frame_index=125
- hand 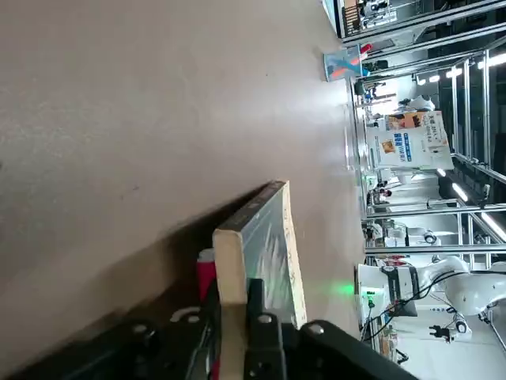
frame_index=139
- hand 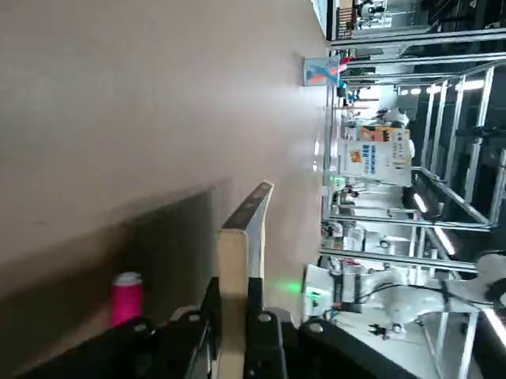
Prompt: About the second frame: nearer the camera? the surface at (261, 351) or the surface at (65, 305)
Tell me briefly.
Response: Should be the surface at (261, 351).

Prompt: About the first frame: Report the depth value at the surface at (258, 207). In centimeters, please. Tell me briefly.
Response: Its depth is about 17.5 centimetres.

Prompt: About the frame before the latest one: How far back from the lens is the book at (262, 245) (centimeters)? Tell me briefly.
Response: The camera is 16.8 centimetres from the book at (262, 245).

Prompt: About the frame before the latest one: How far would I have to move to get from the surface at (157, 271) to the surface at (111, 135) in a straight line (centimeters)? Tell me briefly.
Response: Estimated: 6.8 centimetres.

